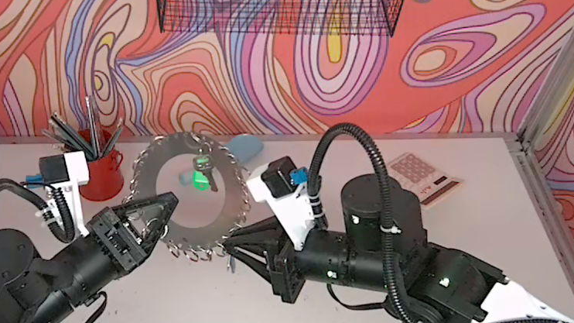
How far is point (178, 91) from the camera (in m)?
1.191
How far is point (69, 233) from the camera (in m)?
0.552
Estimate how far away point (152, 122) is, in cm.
125.0
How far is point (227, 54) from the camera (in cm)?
113.9
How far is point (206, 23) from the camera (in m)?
1.089
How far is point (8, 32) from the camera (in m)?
1.079
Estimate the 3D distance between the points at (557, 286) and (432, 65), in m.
0.487
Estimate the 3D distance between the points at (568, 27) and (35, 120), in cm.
110.1
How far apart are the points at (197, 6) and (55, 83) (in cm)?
34.3
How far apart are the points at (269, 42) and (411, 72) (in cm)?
30.3
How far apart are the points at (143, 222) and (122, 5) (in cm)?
58.2
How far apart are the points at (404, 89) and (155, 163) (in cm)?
73.8
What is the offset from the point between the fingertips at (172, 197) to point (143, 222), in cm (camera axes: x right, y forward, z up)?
-3.0, -1.8, -2.7
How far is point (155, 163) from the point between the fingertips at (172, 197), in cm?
4.7
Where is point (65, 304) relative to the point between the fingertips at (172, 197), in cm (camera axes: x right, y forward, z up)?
-9.6, -8.1, -10.4
